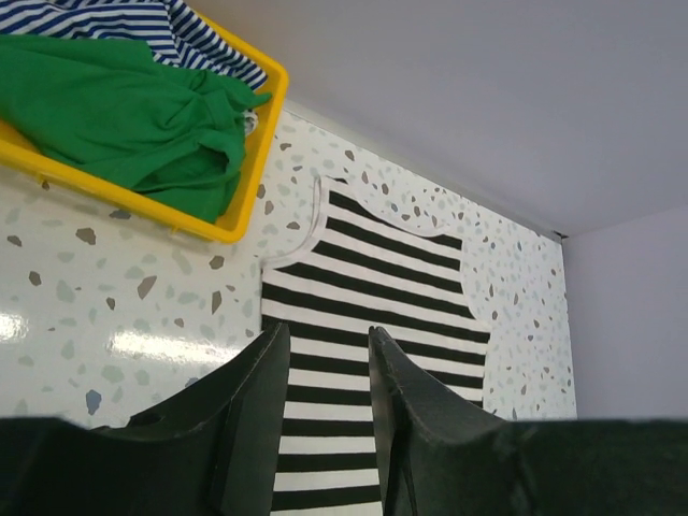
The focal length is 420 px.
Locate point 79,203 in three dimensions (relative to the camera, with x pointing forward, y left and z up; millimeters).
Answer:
(413, 270, 57)

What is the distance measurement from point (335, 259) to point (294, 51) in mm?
271

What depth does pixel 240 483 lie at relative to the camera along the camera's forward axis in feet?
0.252

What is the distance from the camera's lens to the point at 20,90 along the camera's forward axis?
0.366m

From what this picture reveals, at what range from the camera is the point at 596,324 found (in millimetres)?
888

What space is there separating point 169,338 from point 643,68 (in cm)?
62.3

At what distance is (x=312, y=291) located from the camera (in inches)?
21.42

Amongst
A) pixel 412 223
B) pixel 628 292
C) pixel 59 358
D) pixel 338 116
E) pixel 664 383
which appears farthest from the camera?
pixel 628 292

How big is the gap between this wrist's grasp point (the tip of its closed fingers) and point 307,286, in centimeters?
39.7

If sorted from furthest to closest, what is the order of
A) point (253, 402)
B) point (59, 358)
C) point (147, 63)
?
point (147, 63), point (59, 358), point (253, 402)

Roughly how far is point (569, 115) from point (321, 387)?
50.1 cm

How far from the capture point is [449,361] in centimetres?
66.0

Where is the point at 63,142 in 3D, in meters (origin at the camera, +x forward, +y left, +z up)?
(0.382, 0.265, 0.110)

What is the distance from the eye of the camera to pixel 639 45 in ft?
1.524

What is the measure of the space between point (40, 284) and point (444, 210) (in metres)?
0.585

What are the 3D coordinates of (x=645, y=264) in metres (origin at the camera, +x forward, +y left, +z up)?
(0.842, -0.599, -0.007)

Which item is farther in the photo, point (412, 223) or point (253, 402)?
point (412, 223)

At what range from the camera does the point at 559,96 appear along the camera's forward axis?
21.62 inches

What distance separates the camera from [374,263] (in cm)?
61.6

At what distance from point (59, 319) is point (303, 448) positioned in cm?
29.0

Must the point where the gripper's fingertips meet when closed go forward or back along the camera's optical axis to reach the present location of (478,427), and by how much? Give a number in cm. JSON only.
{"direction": "back", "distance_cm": 8.3}

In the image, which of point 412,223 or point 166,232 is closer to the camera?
point 166,232

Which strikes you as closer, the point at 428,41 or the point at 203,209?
the point at 203,209

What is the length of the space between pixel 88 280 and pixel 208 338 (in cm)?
12.9

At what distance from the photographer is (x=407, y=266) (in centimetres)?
65.4

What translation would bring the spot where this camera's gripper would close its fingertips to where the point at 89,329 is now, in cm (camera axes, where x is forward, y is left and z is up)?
(24.5, 23.9, -4.0)

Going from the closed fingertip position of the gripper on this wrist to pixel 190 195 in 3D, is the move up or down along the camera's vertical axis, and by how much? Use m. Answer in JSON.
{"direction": "up", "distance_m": 0.096}
